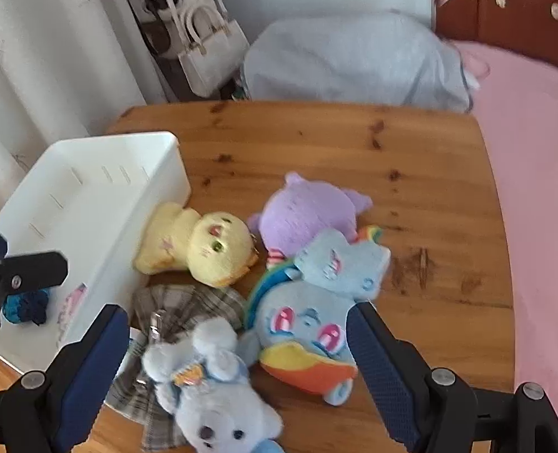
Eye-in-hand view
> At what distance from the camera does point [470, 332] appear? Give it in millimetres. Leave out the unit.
273
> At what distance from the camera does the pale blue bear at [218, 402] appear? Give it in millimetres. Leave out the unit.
217
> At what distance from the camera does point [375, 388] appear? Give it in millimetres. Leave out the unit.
88
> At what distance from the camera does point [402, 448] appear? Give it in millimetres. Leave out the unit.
224
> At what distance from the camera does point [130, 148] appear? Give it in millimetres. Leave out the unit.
411
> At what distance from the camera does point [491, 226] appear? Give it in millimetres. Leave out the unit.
338
